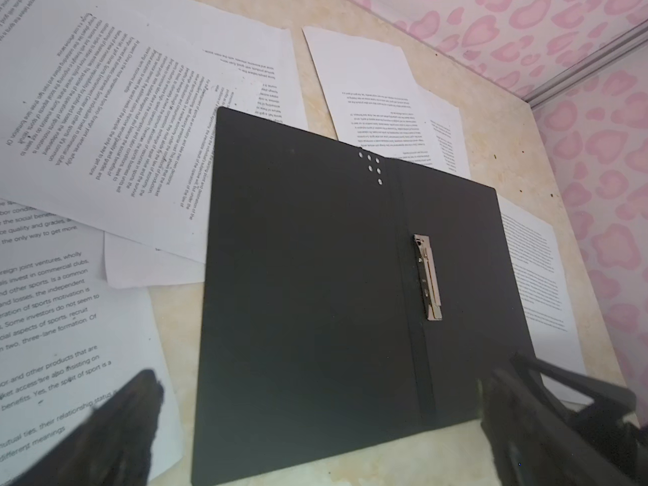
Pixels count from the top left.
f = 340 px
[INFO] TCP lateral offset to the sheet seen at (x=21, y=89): left by 23 cm
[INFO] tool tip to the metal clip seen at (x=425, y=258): 37 cm
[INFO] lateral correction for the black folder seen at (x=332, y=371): right
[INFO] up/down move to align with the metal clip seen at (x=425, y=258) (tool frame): down by 17 cm
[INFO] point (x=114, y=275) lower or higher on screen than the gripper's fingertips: higher
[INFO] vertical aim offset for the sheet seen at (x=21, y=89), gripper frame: up by 4 cm
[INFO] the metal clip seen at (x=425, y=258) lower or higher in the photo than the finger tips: higher
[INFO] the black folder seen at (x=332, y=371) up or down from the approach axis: down
